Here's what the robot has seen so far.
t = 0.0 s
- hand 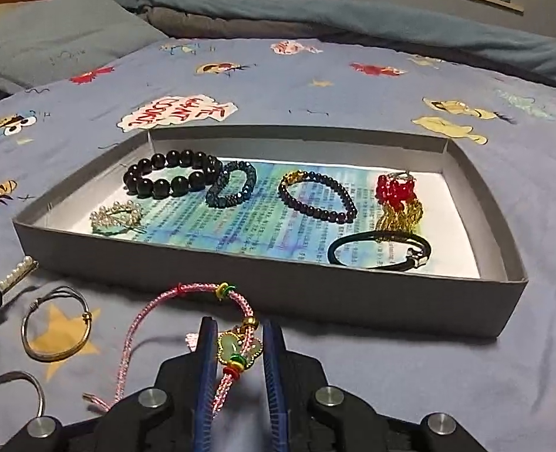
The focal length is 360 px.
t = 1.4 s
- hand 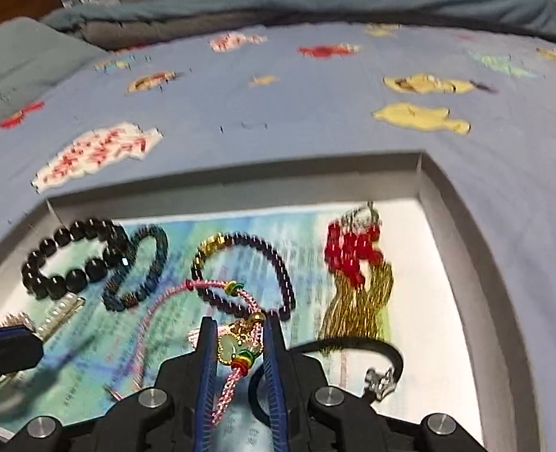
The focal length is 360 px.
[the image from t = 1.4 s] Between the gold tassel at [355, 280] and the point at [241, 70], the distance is 51.0 cm.
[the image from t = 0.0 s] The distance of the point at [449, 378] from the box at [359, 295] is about 5.6 cm.
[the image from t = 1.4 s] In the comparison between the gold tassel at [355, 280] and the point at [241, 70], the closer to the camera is the gold tassel at [355, 280].
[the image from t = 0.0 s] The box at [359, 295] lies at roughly 15.0 cm from the camera.
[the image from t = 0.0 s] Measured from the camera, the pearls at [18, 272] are 18.1 cm away.
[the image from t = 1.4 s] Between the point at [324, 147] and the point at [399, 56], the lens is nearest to the point at [324, 147].
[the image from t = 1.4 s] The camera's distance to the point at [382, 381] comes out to 13.0 cm.
